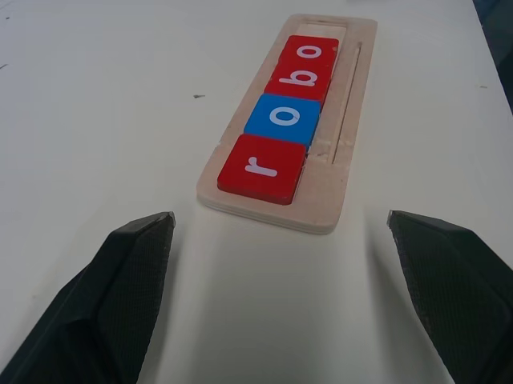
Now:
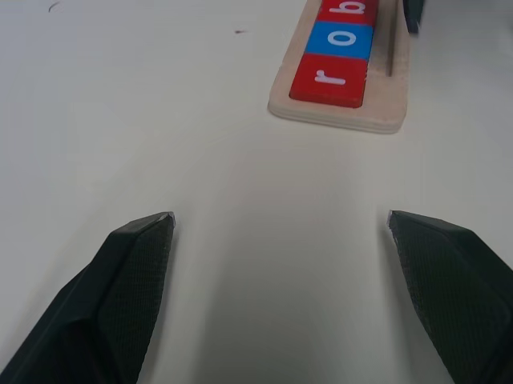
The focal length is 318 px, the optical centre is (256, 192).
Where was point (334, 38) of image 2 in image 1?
[277, 115]
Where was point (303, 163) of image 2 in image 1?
[221, 268]
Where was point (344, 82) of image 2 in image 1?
[275, 173]
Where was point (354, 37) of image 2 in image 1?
[298, 115]
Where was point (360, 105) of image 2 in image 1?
[290, 202]
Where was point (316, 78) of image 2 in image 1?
[246, 167]
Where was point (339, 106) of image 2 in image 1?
[268, 202]
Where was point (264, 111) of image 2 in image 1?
[192, 198]
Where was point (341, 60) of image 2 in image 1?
[278, 144]
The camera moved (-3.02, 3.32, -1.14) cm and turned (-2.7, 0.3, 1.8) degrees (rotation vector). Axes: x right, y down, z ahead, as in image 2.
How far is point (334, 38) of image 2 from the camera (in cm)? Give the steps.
Match in image 1: (277, 115)
Lens distortion: small
With the camera's turn undone = (277, 115) rotated by (2.7, -0.3, -1.8) degrees = (273, 98)
Shift in x = 273 - 334 = -61 px
Pixels from centre = 273 - 256 = 17 px
Depth = (focal length * move right - pixels from centre * move ahead) / shift = (318 * (-3.02) - 17 * (-1.14)) / (-61) = (-960.36 - (-19.38)) / (-61) = -940.98 / (-61) = 15.4 cm
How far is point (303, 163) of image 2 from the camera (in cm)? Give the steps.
Match in image 1: (221, 268)
Lens distortion: small
With the camera's turn undone = (221, 268) rotated by (2.7, -0.3, -1.8) degrees = (222, 253)
Shift in y = 253 - 163 = 90 px
Pixels from centre = 253 - 192 = 61 px
Depth = (focal length * move down - pixels from centre * move ahead) / shift = (318 * 3.32 - 61 * (-1.14)) / 90 = (1055.76 - (-69.54)) / 90 = 1125.3 / 90 = 12.5 cm
